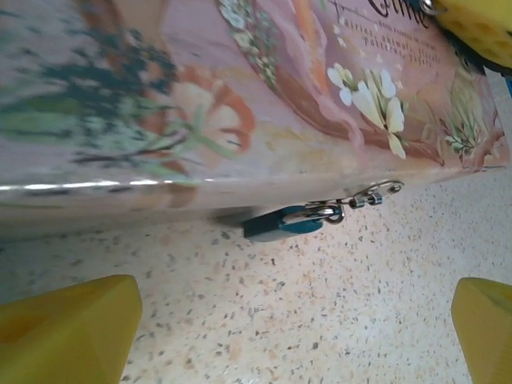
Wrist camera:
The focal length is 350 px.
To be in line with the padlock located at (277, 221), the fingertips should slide 7 mm left.
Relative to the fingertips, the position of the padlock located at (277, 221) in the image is higher.
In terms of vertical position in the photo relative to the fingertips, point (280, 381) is further down.
